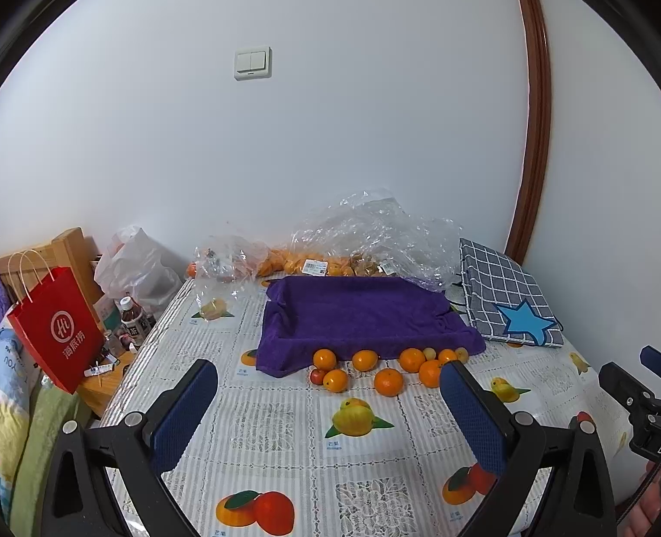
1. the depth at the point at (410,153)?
61.7 cm
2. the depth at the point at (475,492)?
18.6 cm
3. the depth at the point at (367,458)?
24.3 cm
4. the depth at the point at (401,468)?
22.8 cm
